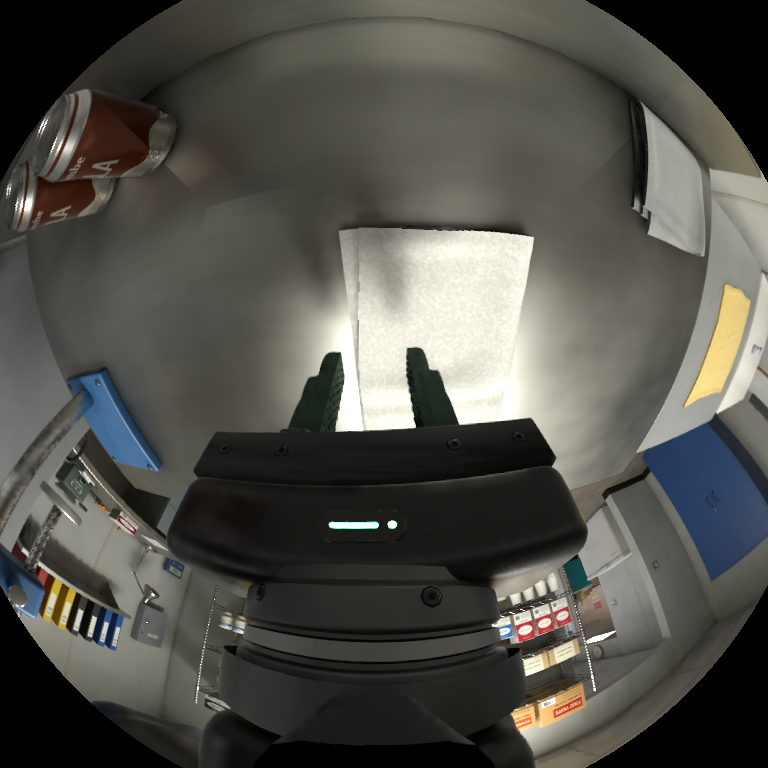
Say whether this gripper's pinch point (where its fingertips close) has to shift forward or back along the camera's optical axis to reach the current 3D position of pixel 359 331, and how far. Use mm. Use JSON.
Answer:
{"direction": "forward", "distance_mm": 32}

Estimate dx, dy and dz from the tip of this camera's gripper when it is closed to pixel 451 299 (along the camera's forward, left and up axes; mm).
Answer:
(21, -56, 50)

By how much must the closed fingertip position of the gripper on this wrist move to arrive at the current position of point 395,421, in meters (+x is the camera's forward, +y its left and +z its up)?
(0.082, -0.017, -0.048)

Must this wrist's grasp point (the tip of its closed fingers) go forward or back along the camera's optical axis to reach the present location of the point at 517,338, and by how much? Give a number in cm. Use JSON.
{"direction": "forward", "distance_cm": 4.8}

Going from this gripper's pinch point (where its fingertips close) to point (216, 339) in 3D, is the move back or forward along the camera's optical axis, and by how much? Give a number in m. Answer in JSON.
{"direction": "forward", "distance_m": 0.042}

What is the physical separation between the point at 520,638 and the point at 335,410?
2.020m

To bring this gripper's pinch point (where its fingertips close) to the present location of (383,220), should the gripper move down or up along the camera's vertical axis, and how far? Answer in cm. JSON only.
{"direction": "up", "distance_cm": 10.3}

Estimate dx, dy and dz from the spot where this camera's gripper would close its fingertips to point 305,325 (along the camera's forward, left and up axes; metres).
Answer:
(0.039, 0.058, 0.035)

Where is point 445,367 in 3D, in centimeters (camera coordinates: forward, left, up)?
(21.5, -5.2, 1.4)

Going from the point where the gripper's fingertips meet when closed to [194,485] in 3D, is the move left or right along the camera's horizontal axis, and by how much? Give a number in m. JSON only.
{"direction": "left", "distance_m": 0.049}

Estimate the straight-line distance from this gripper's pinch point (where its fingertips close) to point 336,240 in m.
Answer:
0.095

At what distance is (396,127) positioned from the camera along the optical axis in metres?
0.120

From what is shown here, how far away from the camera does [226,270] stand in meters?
0.172

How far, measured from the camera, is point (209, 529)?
4.7cm

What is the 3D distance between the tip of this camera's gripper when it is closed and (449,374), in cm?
8.2

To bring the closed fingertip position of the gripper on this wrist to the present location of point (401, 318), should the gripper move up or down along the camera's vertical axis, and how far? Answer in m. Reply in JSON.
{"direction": "up", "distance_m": 0.036}

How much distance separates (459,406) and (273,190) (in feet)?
0.794

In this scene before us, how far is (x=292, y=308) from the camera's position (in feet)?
0.638

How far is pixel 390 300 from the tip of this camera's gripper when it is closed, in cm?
5.4

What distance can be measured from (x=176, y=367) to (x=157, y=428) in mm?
136
